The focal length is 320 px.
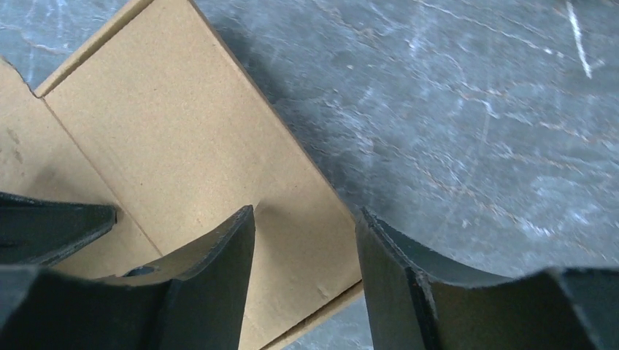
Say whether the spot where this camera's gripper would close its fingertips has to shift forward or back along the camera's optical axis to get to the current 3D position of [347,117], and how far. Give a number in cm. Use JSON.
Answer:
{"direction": "forward", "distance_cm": 4.8}

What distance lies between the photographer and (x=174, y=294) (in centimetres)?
5.9

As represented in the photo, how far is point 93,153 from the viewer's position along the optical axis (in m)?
0.158

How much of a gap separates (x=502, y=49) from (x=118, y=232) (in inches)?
9.34

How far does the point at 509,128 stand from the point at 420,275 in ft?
0.534

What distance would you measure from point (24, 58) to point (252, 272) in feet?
0.712

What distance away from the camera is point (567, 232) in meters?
0.192

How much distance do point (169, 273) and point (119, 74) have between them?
0.412 ft

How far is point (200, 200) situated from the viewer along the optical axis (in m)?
0.156

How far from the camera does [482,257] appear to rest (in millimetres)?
199

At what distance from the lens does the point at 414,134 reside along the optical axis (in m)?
0.195

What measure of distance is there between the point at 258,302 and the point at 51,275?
133 millimetres

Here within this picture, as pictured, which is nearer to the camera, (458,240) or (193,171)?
(193,171)

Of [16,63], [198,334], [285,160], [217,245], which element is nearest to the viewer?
[198,334]

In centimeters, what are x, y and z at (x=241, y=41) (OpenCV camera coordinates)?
(-4.2, -8.5, 19.9)

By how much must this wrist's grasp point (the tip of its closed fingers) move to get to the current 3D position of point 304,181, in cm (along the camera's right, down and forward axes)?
(0.0, -1.4, 0.2)

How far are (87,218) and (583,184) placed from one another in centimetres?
27.3

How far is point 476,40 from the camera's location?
0.609ft

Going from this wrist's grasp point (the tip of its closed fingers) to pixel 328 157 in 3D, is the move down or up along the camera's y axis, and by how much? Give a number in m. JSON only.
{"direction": "up", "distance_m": 0.028}

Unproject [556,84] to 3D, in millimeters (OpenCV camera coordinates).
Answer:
(146, -54, 184)

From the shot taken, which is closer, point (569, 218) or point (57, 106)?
point (57, 106)

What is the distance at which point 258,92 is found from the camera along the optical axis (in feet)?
0.496

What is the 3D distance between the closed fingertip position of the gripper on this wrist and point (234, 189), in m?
0.036

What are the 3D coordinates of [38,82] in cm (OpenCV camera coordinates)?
(-18.5, -6.4, 21.5)

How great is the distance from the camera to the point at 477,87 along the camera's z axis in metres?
0.188

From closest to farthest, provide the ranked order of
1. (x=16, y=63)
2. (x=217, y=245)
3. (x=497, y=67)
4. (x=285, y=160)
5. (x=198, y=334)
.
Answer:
1. (x=198, y=334)
2. (x=217, y=245)
3. (x=285, y=160)
4. (x=497, y=67)
5. (x=16, y=63)

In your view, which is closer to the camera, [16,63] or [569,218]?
[569,218]
